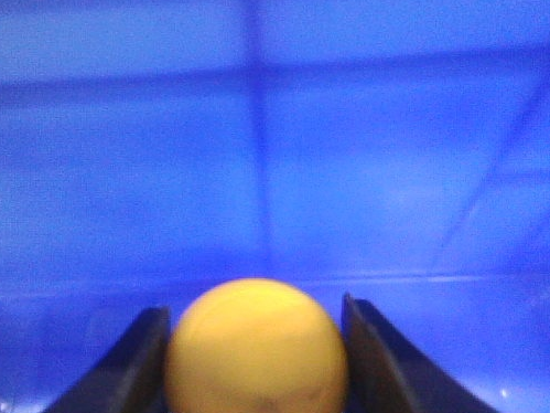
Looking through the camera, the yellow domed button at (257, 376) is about 10.3 centimetres away.
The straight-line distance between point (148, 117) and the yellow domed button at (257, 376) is 6.6 centimetres.
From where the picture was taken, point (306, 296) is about 11.7 centimetres away.
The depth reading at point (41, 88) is 11.9 centimetres.
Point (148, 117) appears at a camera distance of 13.0 centimetres.
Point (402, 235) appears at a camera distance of 19.7 centimetres.
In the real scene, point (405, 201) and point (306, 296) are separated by 7.1 centimetres, point to point.
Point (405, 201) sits 17.5 centimetres from the camera.
